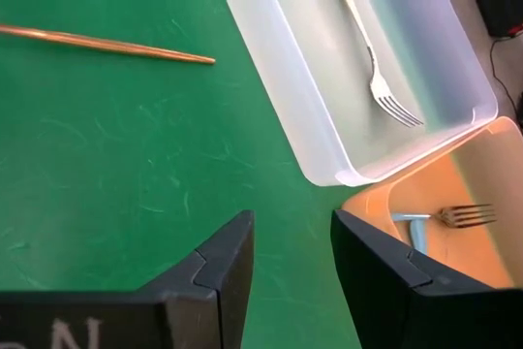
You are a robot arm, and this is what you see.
To be in line with the gold fork handle at (x=64, y=38), the fingertips should slide 15 cm to the left.
In the wrist camera frame, the gripper points at the gold fork handle at (x=64, y=38) by going up.
The forward offset of the gold fork handle at (x=64, y=38) from the gripper's fingertips along the approach axis is 13 cm.
